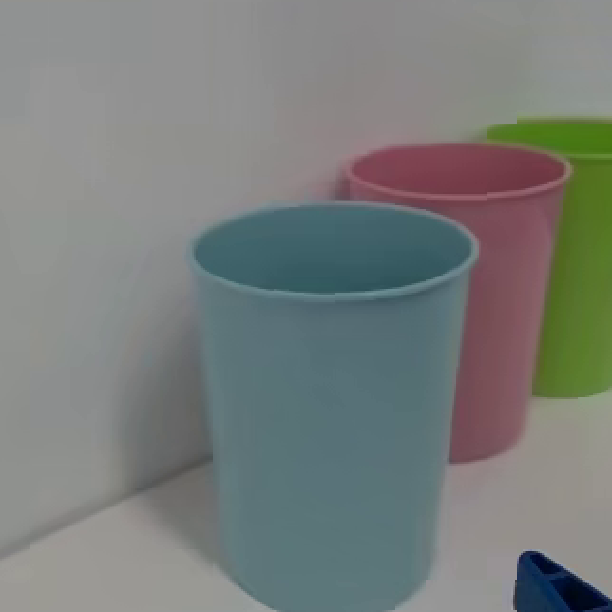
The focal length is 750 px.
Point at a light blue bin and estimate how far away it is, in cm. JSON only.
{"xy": [327, 426], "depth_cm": 39.4}
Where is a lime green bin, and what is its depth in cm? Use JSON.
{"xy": [593, 251], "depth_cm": 60.8}
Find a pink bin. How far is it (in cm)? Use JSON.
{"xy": [495, 291], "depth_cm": 53.3}
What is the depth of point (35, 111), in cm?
45.2
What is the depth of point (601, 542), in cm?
50.1
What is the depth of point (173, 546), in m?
0.54
